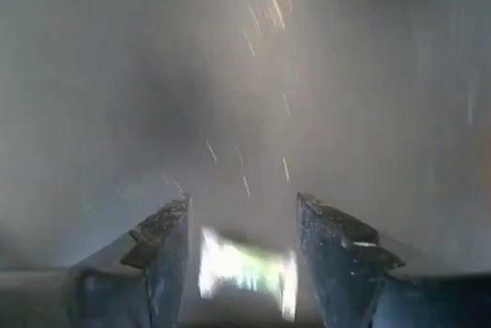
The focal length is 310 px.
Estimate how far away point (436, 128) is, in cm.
22.2
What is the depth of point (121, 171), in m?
0.21
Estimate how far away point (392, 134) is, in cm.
22.0
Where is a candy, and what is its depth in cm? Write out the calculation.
Location: (245, 266)
Edges: (199, 260), (296, 286)
Size in pixels = sqrt((296 - 199)**2 + (286 - 260)**2) = 100 px
Physical size ~ 7.8 cm
Depth = focal length * physical size / size in pixels = 310 * 7.8 / 100 = 24.2 cm
